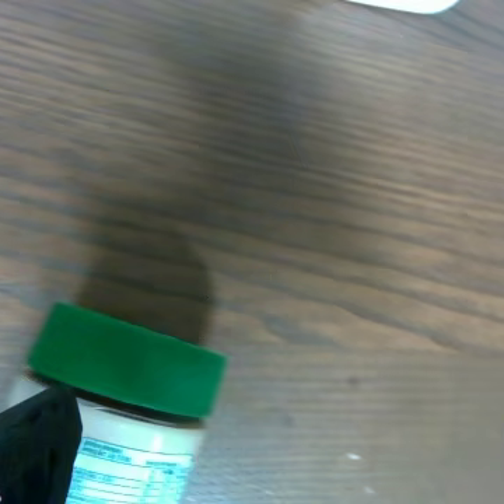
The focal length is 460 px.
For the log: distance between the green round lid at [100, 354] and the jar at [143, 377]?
1.5cm.
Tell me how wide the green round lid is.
2.3cm.
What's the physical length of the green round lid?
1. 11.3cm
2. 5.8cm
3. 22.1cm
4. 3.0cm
2
